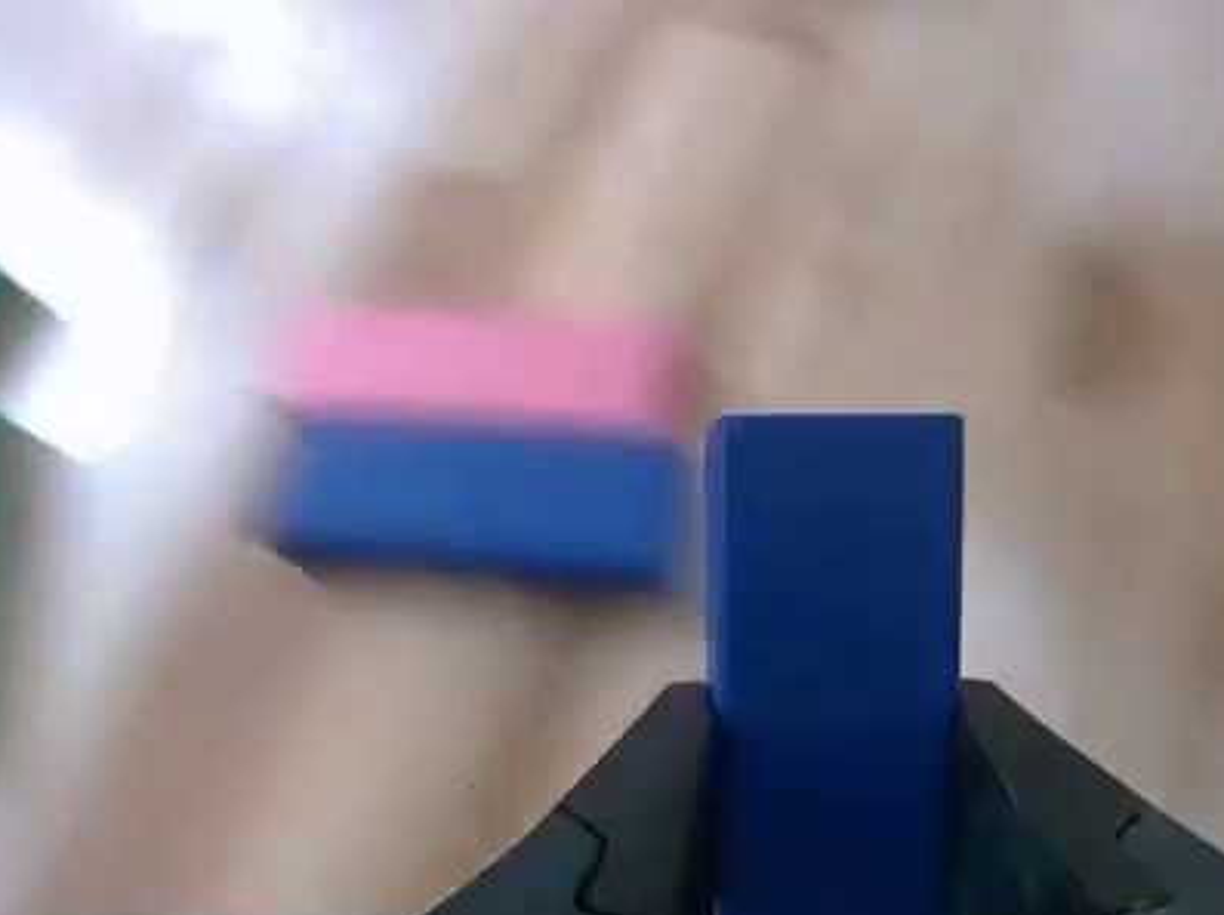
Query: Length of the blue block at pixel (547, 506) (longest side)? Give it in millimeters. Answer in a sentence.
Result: Tip to tip, the blue block at pixel (547, 506) measures about 71 mm.
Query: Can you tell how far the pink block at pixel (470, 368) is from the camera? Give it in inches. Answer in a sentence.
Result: The pink block at pixel (470, 368) has a depth from the camera of 7.0 in.
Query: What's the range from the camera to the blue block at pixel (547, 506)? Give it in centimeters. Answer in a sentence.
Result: In this image, the depth of the blue block at pixel (547, 506) is roughly 16.5 cm.
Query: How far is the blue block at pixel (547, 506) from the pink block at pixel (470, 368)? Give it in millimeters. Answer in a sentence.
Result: Going straight from the blue block at pixel (547, 506) to the pink block at pixel (470, 368) covers 33 mm.
